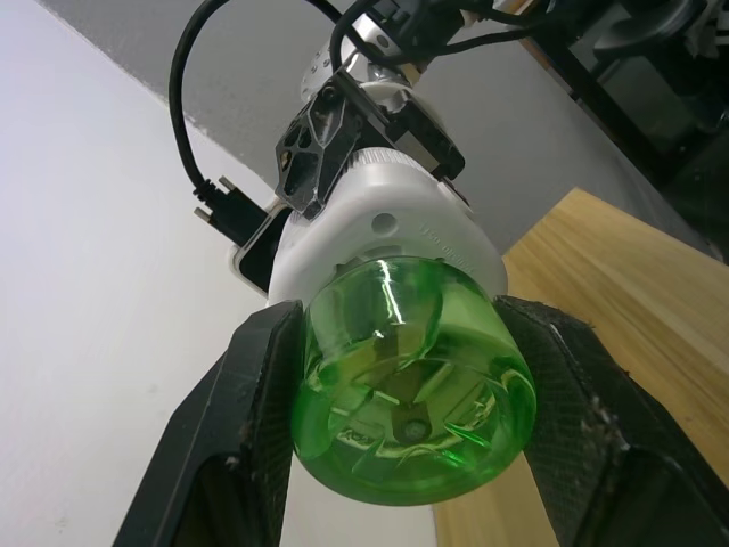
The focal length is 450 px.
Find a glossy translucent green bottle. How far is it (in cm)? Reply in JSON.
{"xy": [416, 407], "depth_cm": 7.7}
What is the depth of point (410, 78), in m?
0.239
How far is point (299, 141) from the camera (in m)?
0.134
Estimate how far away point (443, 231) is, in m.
0.104
